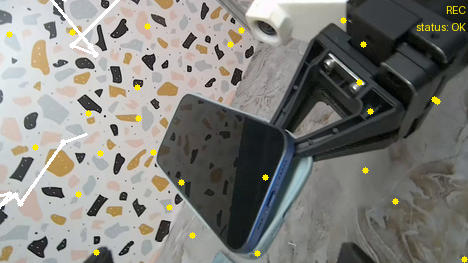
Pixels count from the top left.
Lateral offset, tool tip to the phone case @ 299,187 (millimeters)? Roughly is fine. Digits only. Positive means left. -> -44
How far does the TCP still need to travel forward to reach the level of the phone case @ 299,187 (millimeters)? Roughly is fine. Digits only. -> 56
